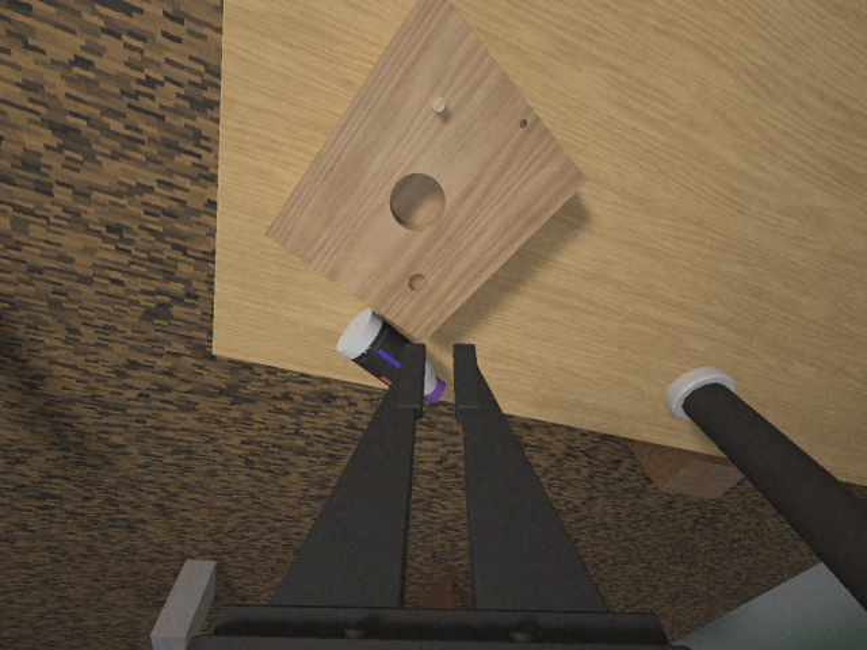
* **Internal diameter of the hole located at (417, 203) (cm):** 4.8 centimetres
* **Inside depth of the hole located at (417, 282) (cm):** 0.7 centimetres
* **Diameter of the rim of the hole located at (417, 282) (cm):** 1.9 centimetres
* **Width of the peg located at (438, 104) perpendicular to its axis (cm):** 0.9 centimetres
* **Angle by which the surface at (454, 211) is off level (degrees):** 0°
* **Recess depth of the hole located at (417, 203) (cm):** 2.3 centimetres
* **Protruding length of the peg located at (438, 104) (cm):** 0.7 centimetres
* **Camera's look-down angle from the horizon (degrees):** 58°
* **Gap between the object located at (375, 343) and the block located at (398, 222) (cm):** 1.1 centimetres
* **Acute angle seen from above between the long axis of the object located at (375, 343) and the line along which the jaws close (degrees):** 47°
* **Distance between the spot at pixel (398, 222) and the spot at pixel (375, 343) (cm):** 12.3 centimetres
